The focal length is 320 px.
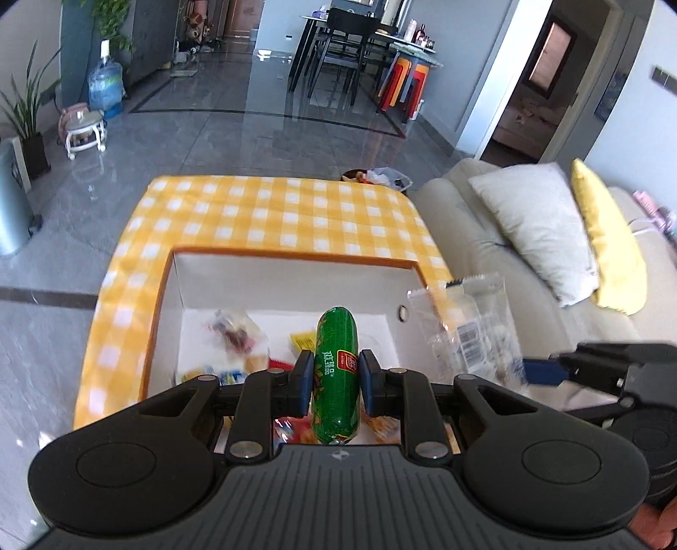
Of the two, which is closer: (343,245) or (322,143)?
(343,245)

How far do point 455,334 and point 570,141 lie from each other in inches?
114.74

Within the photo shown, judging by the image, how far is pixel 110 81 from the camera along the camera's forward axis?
1.29 meters

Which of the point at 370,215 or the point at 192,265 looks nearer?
the point at 192,265

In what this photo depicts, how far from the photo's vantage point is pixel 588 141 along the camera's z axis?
1788mm

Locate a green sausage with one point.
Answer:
[337, 368]

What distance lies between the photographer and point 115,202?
1011 mm

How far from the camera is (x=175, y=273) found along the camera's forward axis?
316 millimetres

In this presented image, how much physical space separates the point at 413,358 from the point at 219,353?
23.6 centimetres

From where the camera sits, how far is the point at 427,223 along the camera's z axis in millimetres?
866

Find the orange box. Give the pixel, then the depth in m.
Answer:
(161, 305), 0.263 m

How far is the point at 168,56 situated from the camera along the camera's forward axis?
2.23 meters

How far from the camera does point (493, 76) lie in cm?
163.4

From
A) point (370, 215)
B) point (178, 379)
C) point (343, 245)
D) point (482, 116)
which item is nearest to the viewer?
point (178, 379)

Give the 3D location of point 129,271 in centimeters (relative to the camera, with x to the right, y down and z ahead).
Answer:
(-30.6, -1.7, 38.5)

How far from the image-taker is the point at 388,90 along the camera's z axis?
2240 mm

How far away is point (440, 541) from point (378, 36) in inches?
118.95

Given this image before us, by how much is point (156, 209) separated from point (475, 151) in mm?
2291

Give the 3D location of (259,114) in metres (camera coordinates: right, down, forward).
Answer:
(-0.548, -1.145, 1.871)
